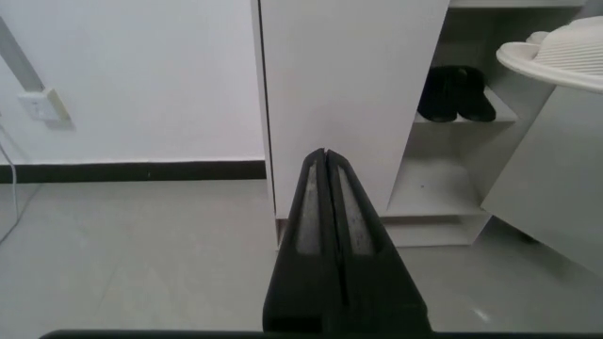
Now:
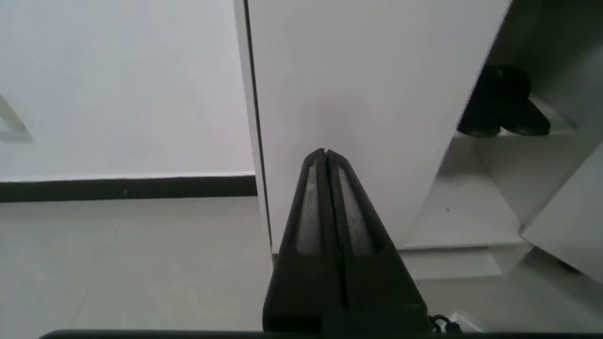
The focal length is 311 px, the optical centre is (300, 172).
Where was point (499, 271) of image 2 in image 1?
[466, 240]
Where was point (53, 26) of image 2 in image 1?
[102, 34]
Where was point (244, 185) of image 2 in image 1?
[254, 169]
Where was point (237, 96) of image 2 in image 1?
[248, 91]
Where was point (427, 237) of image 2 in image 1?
[403, 206]
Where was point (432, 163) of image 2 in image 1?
[401, 140]
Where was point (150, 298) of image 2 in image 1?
[175, 259]
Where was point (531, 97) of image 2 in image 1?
[486, 91]
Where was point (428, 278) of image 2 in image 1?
[406, 245]
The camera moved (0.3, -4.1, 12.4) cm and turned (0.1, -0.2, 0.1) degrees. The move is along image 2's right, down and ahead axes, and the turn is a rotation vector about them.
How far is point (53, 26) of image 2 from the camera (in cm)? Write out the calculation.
In image 1: (102, 34)
Lens distortion: small
Without the rotation = (102, 34) rotated by (-0.1, 0.2, -0.1) degrees = (103, 35)
Disparity in x = 103 - 53 = 50 px
Pixels from centre = 103 - 300 = -197 px
Depth = (focal length × move right - pixels from centre × move ahead) / disparity = (311 × 0.3 - (-197) × 12.4) / 50 = (93.3 - (-2442.8)) / 50 = 2536.1 / 50 = 50.7 cm
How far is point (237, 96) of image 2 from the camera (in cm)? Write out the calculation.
In image 1: (248, 91)
Lens distortion: small
Without the rotation = (248, 91) rotated by (-0.1, 0.2, -0.1) degrees = (249, 92)
Disparity in x = 249 - 237 = 12 px
Pixels from centre = 249 - 300 = -51 px
Depth = (focal length × move right - pixels from centre × move ahead) / disparity = (311 × 0.3 - (-51) × 12.4) / 12 = (93.3 - (-632.4)) / 12 = 725.7 / 12 = 60.5 cm
